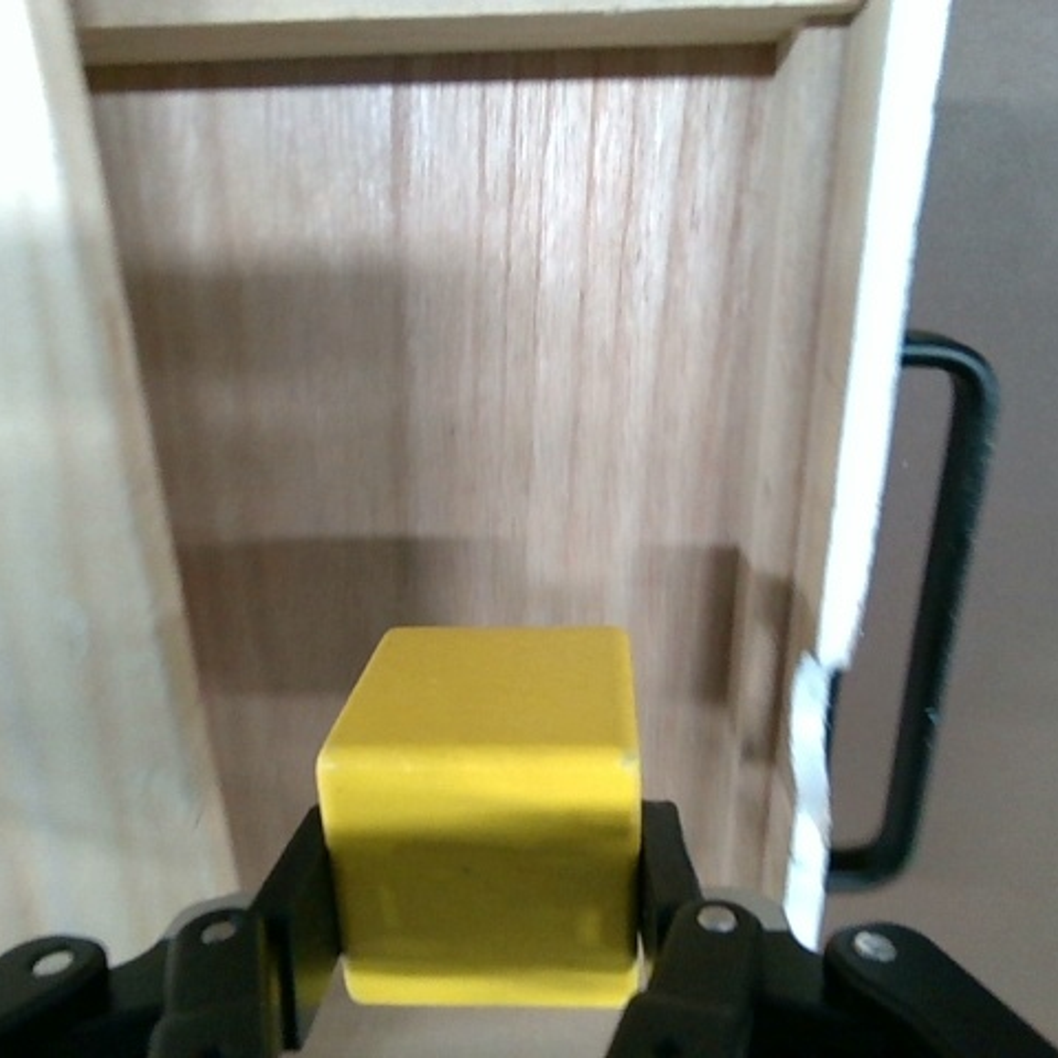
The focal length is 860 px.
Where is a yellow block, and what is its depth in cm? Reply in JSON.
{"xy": [481, 812], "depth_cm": 12.9}
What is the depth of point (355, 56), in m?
0.202
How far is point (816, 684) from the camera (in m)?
0.195
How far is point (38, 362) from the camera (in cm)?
16.2
